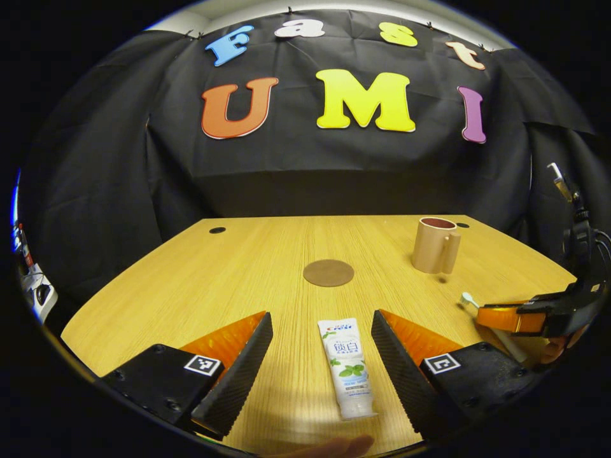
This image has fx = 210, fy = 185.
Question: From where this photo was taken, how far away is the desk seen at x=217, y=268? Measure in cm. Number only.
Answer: 37

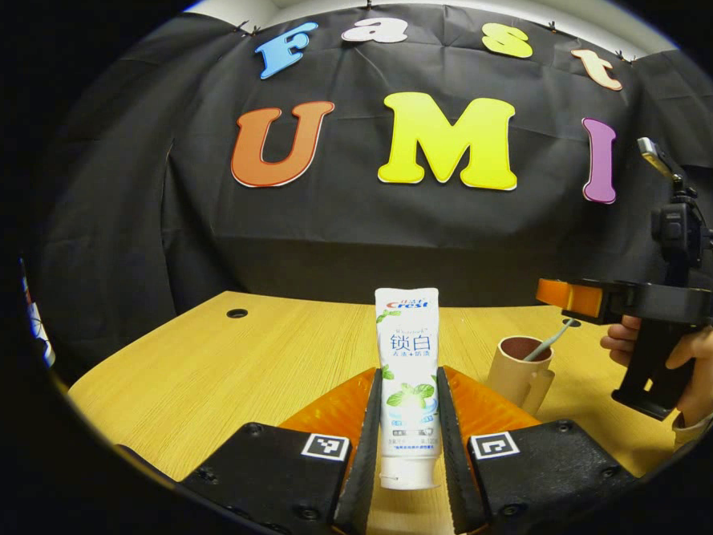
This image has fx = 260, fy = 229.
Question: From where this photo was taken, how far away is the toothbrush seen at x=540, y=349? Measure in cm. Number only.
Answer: 22

